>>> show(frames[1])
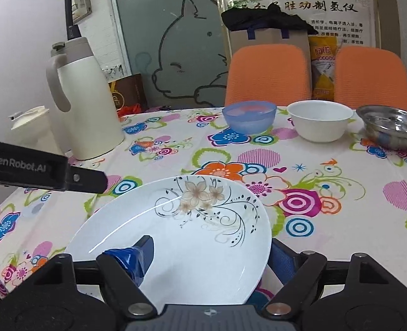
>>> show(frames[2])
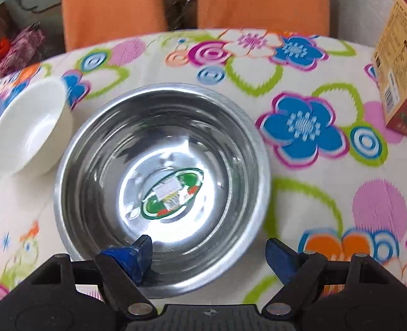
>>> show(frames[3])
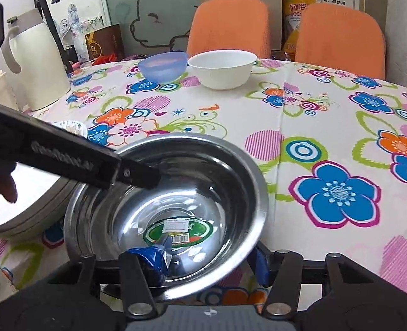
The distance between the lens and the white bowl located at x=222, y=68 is 12.7 in.
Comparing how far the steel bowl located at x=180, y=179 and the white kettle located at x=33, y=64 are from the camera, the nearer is the steel bowl.
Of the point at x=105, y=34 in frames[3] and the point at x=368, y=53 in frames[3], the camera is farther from the point at x=105, y=34 in frames[3].
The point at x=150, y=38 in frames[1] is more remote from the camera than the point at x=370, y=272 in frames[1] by 57.3 in.
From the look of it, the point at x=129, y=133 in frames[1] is 21.6 in from the camera.
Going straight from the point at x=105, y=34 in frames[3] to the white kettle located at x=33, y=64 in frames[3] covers 51.5 in.
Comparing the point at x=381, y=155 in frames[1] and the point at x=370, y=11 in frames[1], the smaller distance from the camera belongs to the point at x=381, y=155 in frames[1].
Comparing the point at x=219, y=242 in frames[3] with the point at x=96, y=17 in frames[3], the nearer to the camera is the point at x=219, y=242 in frames[3].
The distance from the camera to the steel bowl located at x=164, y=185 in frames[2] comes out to 6.1 in.
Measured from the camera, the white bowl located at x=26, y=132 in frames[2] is 8.6 in away.
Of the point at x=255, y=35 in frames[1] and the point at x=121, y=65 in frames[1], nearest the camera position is the point at x=255, y=35 in frames[1].
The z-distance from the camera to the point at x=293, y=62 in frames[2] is 9.0 in.
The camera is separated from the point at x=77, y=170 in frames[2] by 5.5 in.
